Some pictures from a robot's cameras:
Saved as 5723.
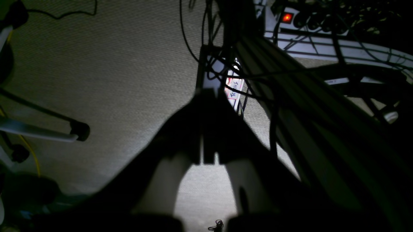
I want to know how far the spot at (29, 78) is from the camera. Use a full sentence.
From the look of it, the spot at (29, 78) is 63.1 centimetres from the camera.

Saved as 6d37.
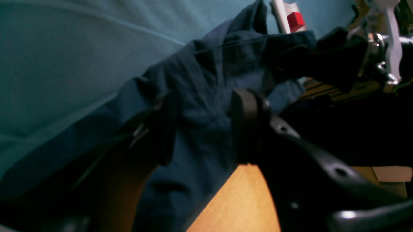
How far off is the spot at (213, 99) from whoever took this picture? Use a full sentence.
The distance from the camera to the spot at (213, 99) is 21.4 centimetres.

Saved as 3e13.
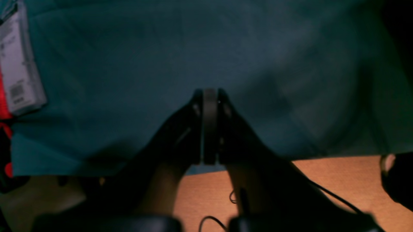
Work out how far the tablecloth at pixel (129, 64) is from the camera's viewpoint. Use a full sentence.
The tablecloth at pixel (129, 64) has a depth from the camera of 19.0 centimetres.

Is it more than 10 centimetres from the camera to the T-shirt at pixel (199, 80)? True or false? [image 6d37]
True.

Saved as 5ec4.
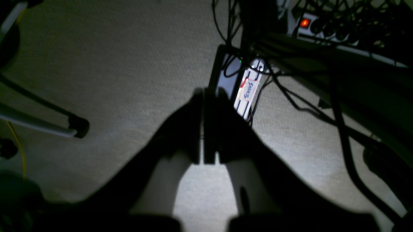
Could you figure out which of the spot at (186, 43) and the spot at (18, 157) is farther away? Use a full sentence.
Of the spot at (186, 43) and the spot at (18, 157), the more remote from the camera is the spot at (18, 157).

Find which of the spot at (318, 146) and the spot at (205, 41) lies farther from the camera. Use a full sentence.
Of the spot at (318, 146) and the spot at (205, 41), the one with the larger depth is the spot at (318, 146).

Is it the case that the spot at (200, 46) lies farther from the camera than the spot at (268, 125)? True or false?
False.

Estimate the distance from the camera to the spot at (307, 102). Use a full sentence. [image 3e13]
From where the picture was taken, the spot at (307, 102) is about 16.8 centimetres away.

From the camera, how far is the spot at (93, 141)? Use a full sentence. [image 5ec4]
The range from the camera to the spot at (93, 141) is 73.2 centimetres.

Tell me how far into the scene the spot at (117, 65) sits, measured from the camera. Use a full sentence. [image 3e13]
The z-distance from the camera to the spot at (117, 65) is 19.2 centimetres.

